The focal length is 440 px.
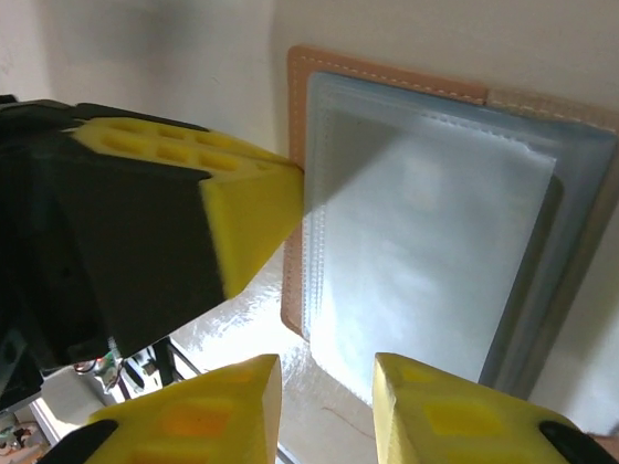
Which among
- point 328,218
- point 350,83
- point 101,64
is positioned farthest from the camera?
point 101,64

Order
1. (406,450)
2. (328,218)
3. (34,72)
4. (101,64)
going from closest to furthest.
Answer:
(406,450) < (328,218) < (101,64) < (34,72)

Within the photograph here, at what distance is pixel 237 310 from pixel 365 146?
5.10 inches

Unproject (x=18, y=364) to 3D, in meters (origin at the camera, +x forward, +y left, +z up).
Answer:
(0.117, 0.077, -0.035)

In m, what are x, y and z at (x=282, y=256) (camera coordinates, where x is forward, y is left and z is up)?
(0.165, 0.010, -0.009)

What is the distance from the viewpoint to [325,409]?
7.43 inches

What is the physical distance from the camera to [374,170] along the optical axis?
10.9cm

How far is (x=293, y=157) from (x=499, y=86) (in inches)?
2.64

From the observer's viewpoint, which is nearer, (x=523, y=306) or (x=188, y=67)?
(x=523, y=306)

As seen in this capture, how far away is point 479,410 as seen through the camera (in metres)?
0.070

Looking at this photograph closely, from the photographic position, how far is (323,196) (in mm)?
126

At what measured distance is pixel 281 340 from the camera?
19.2 cm

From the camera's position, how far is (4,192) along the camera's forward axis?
9.6 cm

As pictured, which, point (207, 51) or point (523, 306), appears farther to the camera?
point (207, 51)

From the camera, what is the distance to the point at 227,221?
0.107 meters

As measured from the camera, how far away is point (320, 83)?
0.370 ft

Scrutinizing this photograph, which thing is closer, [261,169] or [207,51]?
[261,169]

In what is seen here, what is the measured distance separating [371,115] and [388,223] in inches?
1.10

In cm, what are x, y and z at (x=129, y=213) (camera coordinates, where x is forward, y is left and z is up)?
(9.8, 4.0, 0.4)

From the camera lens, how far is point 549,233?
83mm

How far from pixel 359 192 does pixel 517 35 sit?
0.170 ft

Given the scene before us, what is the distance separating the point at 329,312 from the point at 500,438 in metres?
0.087

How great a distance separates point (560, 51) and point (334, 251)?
0.078 m
